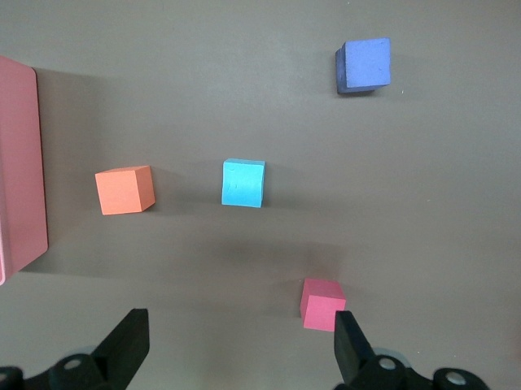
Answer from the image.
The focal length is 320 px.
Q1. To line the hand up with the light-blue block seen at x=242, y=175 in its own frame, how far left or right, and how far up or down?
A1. It's 1.8 cm left and 7.0 cm up.

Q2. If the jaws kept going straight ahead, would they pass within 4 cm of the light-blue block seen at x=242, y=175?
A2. no

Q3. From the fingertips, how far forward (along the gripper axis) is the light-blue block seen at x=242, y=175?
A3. 28.7 cm ahead.

